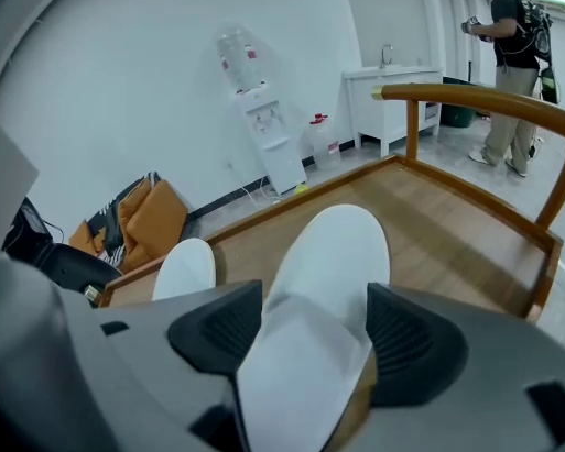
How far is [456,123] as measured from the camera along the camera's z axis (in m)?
1.10

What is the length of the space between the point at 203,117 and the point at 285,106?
694 millimetres

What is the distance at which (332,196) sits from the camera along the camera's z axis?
0.25 metres

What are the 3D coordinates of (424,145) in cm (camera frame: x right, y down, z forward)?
(144.2, -80.0, 118.4)

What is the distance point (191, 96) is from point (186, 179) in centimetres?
72.2

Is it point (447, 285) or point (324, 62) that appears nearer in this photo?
point (447, 285)

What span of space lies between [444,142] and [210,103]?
2.29 meters

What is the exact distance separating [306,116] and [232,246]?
1496 millimetres

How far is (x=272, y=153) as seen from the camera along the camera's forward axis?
1.20 metres

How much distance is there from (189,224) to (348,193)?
1.79 meters

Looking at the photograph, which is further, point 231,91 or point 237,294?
point 231,91

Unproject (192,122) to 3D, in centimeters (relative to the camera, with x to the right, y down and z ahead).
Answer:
(-75.8, -79.8, 112.2)

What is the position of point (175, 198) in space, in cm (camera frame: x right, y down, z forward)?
(-100.2, -23.0, 143.3)

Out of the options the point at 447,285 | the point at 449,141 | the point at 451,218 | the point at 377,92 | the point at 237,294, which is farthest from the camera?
the point at 449,141

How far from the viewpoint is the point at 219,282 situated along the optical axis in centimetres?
20.9

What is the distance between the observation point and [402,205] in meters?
0.18

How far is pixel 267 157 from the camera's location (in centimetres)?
120.7

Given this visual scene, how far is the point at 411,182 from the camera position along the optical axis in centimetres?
20.3

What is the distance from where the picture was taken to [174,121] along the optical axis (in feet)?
3.53

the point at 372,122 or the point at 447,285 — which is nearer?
the point at 447,285

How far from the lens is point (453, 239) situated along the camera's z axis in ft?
0.41

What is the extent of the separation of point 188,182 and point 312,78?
1451 millimetres

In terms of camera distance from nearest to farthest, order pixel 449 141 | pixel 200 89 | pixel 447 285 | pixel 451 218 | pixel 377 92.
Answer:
pixel 447 285 < pixel 451 218 < pixel 377 92 < pixel 200 89 < pixel 449 141
